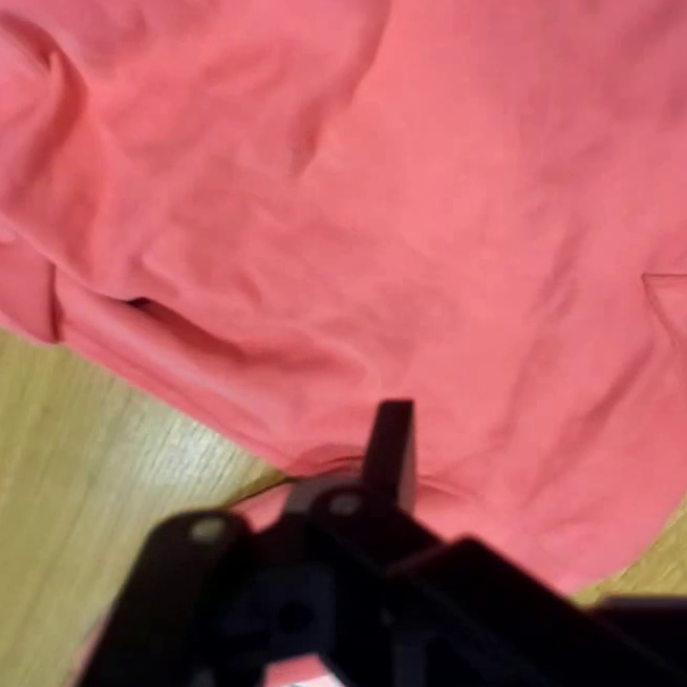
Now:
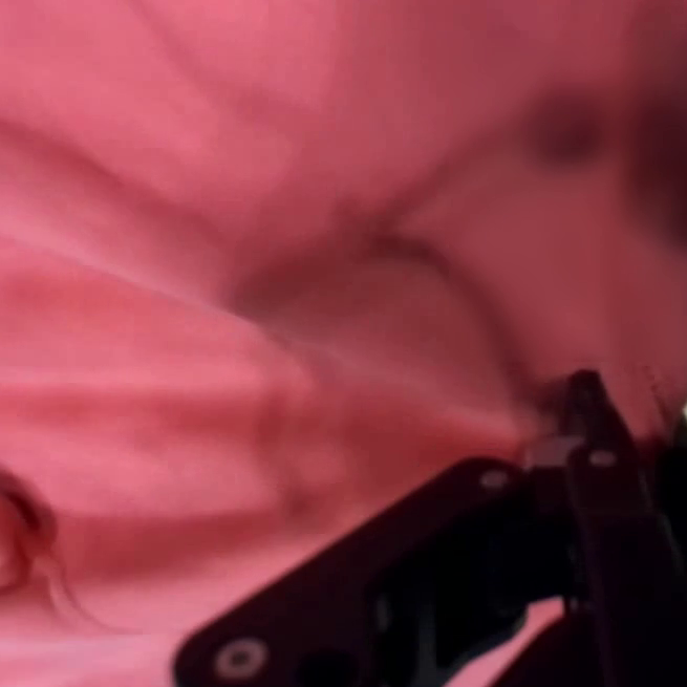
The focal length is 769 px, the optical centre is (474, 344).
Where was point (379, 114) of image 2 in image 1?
[685, 245]
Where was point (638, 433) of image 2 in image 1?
on the gripper
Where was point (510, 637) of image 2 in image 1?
on the gripper
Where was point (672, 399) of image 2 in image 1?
on the gripper
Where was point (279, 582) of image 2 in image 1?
on the gripper
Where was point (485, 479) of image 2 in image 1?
on the gripper
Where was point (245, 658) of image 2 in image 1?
on the gripper
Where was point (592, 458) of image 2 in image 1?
on the gripper
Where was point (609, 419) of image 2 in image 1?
on the gripper
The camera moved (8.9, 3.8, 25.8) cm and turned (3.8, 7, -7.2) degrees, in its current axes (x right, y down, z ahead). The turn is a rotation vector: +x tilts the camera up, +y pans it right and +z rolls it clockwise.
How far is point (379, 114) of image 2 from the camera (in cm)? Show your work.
Same point in image 1: (685, 245)
Lens distortion: small
Without the rotation = (685, 245) rotated by (-3.8, -7, 7.2) degrees = (593, 319)
Shift in x = 593 - 379 = 214 px
Pixels from centre = 593 - 474 = 119 px
Depth = (focal length * move right - pixels from centre * move ahead) / shift = (769 * 8.9 - 119 * 25.8) / 214 = (6844.1 - 3070.2) / 214 = 3773.9 / 214 = 17.6 cm
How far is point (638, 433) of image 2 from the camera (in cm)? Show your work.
Same point in image 1: it moves with the camera, so can't triangulate
Depth by eye ≈ 14.7 cm
